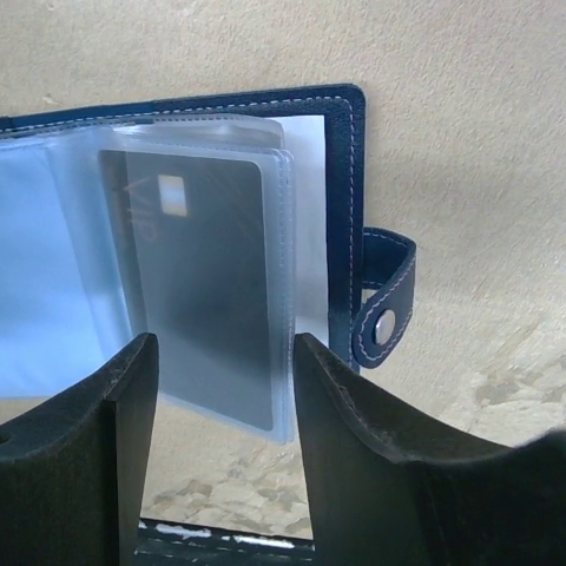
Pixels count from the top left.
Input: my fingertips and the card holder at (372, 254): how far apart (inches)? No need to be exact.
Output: 2 in
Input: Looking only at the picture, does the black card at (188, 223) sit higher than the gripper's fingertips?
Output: yes
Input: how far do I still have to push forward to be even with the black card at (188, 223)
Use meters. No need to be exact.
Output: 0.03 m
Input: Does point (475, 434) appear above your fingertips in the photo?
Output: no
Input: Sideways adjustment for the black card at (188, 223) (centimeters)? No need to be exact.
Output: left: 1 cm
